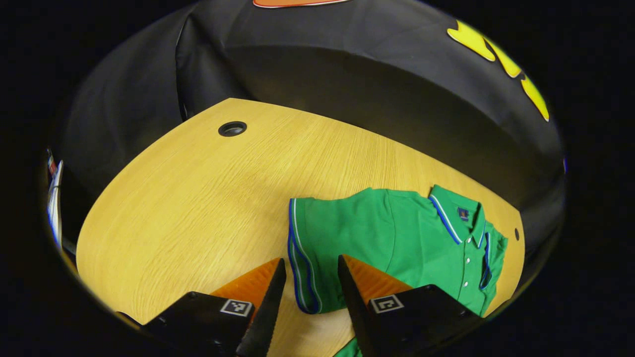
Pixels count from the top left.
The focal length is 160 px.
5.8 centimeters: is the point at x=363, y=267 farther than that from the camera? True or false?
True.
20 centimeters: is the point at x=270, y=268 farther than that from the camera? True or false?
False.
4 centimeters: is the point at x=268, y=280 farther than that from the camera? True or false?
True.
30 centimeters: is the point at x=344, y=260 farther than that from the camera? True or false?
False.
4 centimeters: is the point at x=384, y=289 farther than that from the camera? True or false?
True.
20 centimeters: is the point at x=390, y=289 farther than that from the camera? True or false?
False.
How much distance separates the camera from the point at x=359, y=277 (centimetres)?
About 8.9 centimeters.
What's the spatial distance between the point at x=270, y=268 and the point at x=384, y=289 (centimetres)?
About 8.8 centimeters.
